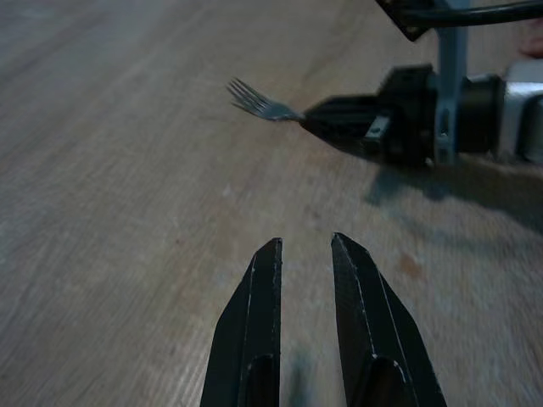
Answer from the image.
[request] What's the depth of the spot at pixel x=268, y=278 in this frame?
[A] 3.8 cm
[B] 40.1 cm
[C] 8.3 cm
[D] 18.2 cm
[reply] [C] 8.3 cm
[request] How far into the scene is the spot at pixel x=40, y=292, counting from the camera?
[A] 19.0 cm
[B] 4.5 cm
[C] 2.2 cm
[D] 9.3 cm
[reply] [A] 19.0 cm
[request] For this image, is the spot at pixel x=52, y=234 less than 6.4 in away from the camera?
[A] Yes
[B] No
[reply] [B] No
